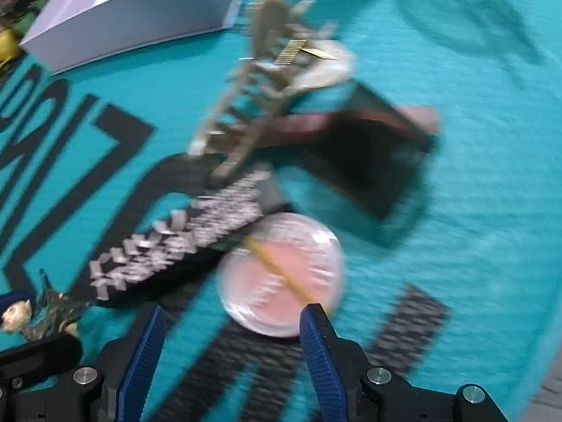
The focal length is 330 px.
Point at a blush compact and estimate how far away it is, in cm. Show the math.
Position in the image: (288, 263)
Edges: (239, 323), (330, 230)
Span in pixels = √((330 - 239)² + (323 - 230)²) = 130 px
Real span ≈ 5.7 cm
Distance = focal length · real span / span in pixels = 330 · 5.7 / 130 = 14.5 cm
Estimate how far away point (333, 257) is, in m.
0.135
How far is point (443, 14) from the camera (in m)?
0.158
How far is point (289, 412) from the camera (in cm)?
13.0
